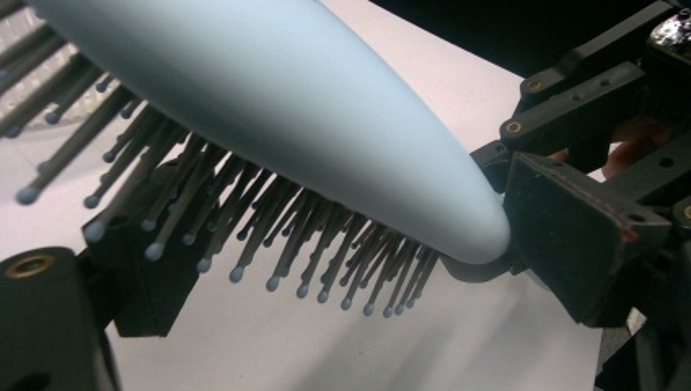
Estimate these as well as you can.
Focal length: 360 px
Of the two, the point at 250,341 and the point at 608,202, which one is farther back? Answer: the point at 250,341
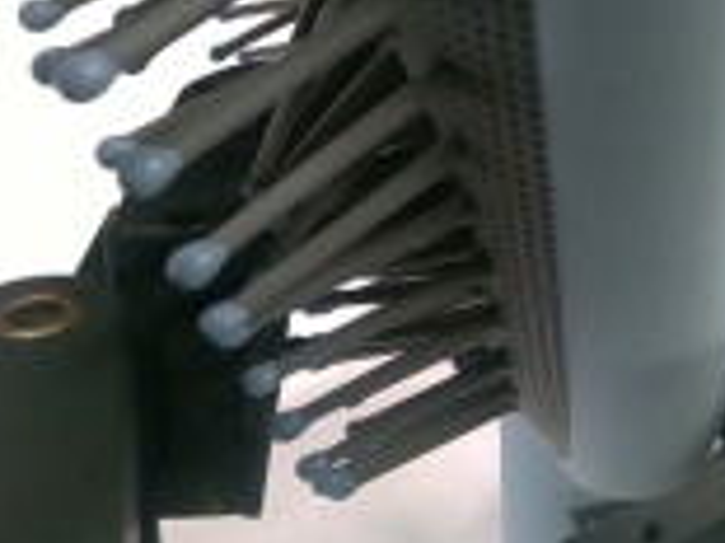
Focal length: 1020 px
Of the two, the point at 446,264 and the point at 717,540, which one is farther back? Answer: the point at 717,540
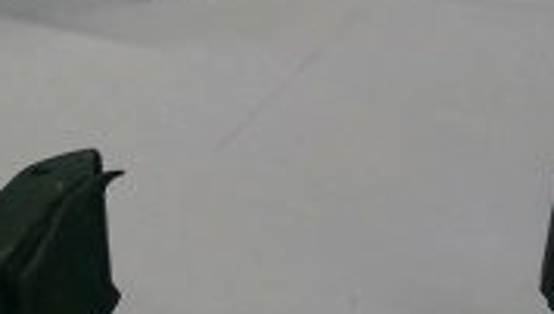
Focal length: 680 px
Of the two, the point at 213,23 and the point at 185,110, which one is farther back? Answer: the point at 213,23
